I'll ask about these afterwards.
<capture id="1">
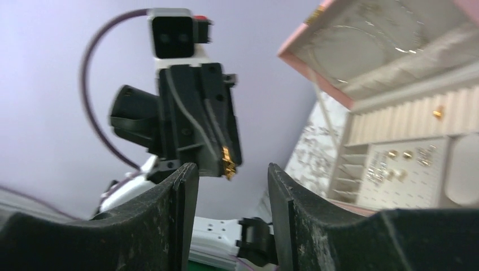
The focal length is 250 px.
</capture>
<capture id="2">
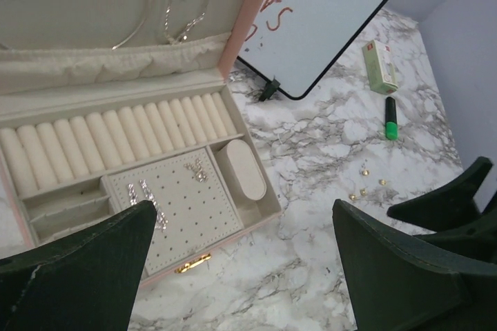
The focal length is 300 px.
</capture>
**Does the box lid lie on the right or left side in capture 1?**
Right

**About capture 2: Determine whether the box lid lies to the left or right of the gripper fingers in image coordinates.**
Left

